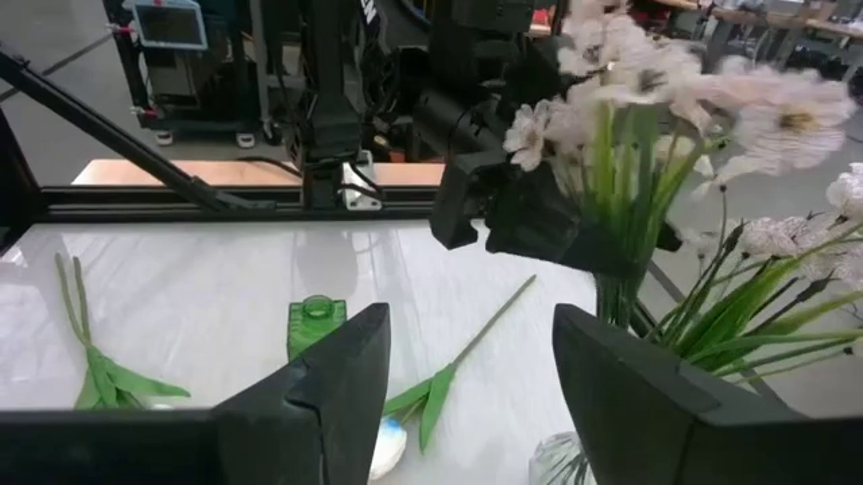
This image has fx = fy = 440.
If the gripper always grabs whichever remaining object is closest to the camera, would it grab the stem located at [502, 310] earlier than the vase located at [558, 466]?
no
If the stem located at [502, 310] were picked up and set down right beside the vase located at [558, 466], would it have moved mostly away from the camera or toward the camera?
toward the camera
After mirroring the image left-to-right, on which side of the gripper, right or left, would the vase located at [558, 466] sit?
left
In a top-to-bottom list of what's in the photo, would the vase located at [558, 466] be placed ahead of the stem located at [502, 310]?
no
